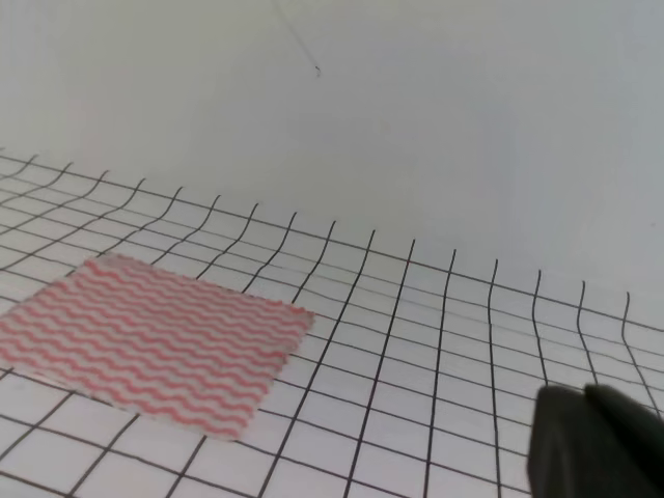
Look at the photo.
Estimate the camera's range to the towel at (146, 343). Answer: The depth is 507 millimeters.
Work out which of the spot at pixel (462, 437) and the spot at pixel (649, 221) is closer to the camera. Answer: It's the spot at pixel (462, 437).
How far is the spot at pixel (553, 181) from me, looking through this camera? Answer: 699 millimeters from the camera.
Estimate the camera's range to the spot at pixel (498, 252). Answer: Around 750 millimeters.
